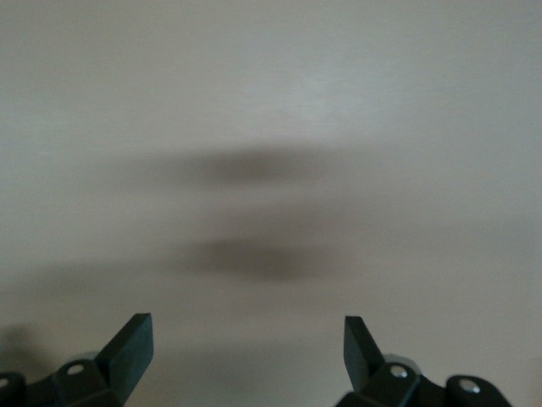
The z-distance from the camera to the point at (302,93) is 26.8 cm.
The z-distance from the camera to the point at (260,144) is 27.7 cm.
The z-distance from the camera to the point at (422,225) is 28.7 cm.
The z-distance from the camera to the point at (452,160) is 27.5 cm.
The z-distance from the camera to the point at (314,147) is 27.7 cm.
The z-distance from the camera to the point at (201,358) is 32.2 cm.
